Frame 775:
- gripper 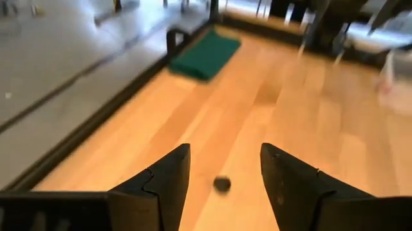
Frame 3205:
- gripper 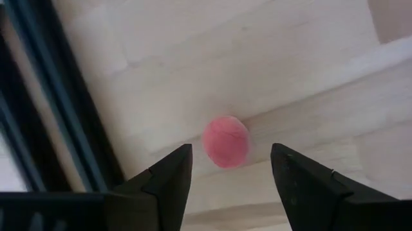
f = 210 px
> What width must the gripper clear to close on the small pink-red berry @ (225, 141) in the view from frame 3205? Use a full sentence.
The true width of the small pink-red berry @ (225, 141) in the view from frame 3205 is 2.9 centimeters.
